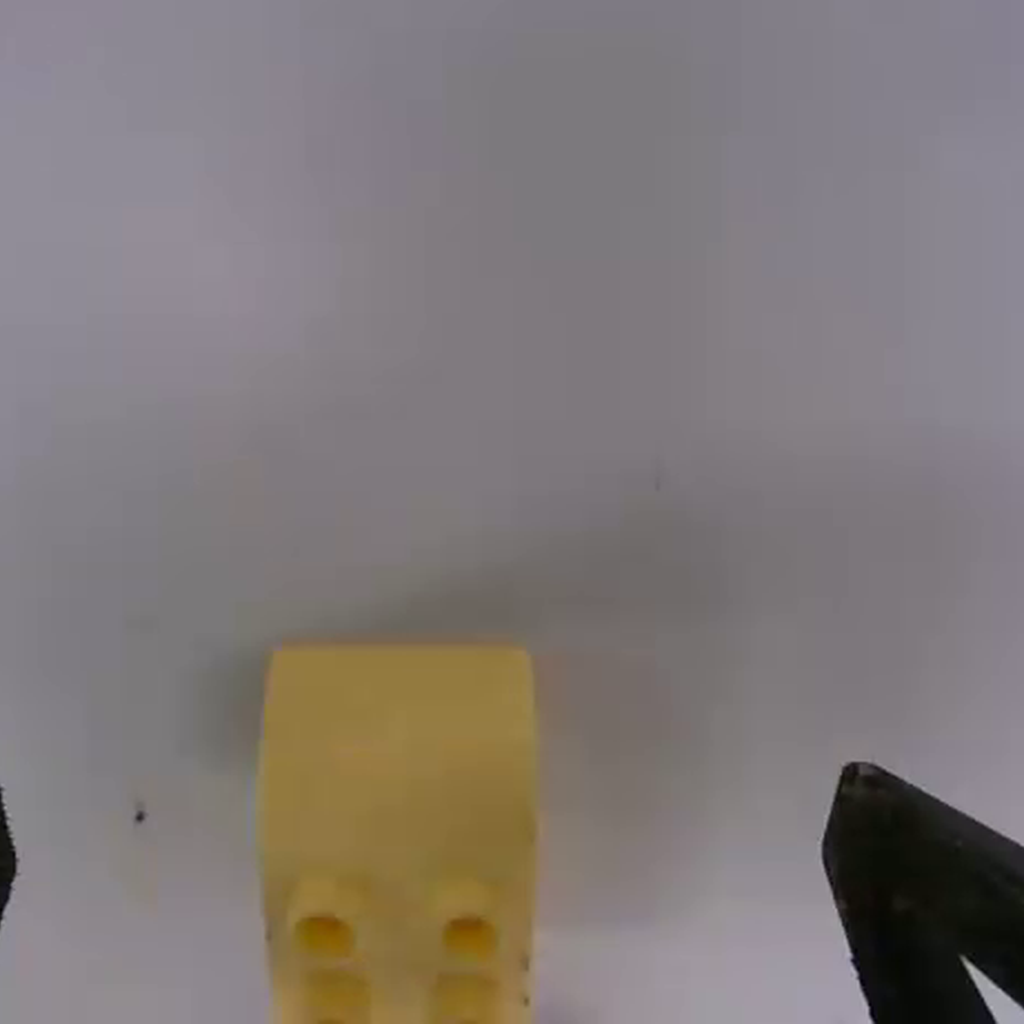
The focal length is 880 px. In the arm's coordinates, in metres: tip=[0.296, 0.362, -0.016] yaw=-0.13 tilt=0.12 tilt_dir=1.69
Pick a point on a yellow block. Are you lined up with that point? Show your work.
Yellow block: pixel (398, 769)
Spot straight below the gripper: (415, 820)
Gap right in the image ≈ -0.002 m
Gap up in the image ≈ 0.008 m
Image right, in the arm's axes = (cos(yaw), sin(yaw)) = (cos(-0.13), sin(-0.13)) = (0.992, -0.130)
Image up, in the arm's axes = (-sin(yaw), cos(yaw)) = (0.130, 0.992)
Move = gap right × image right + gap up × image up = -0.002 × (0.992, -0.130) + 0.008 × (0.130, 0.992) = (-0.001, 0.008) m
Goal = tip + move = (0.296, 0.362) + (-0.001, 0.008) = (0.295, 0.370) m
Distance to move = √((-0.001)² + 0.008²) = 0.008 m
Lined up (within 0.02 m)? 0.008 < 0.02, so yes
